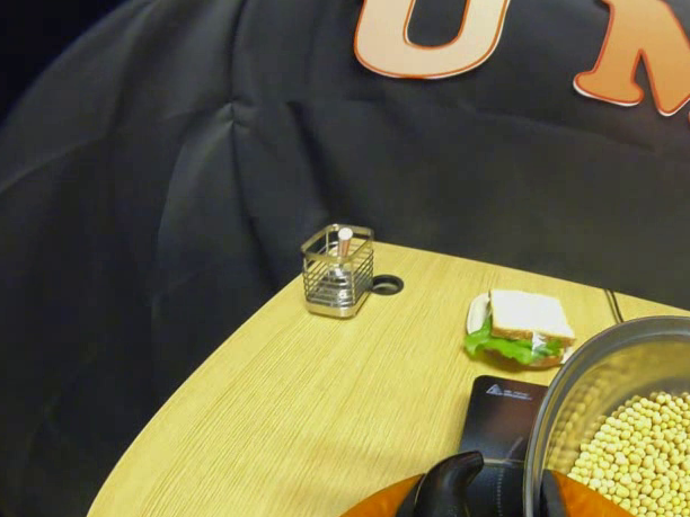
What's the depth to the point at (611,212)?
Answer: 486 mm
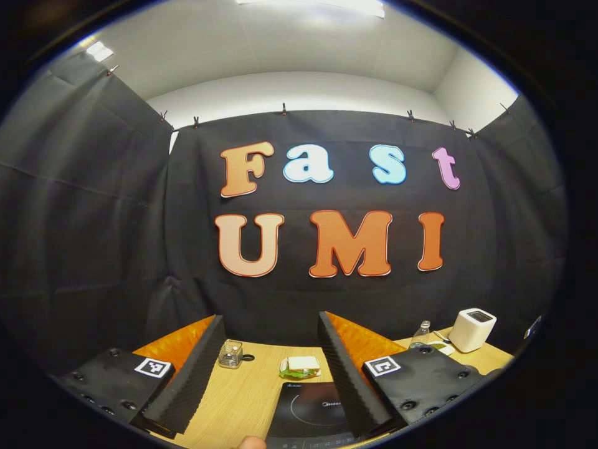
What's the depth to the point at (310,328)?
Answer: 753 mm
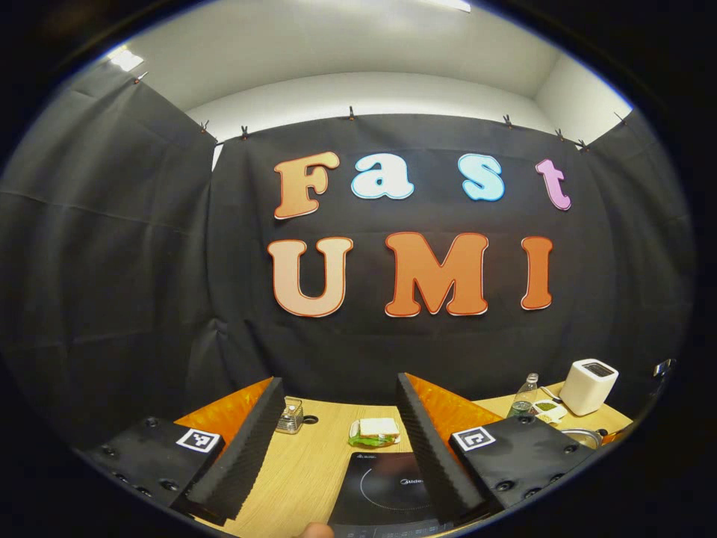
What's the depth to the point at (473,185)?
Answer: 788 mm
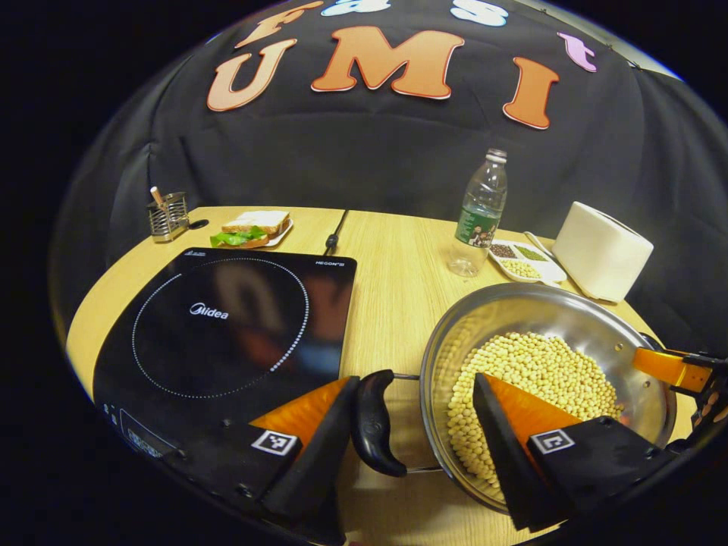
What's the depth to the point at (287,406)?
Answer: 104 mm
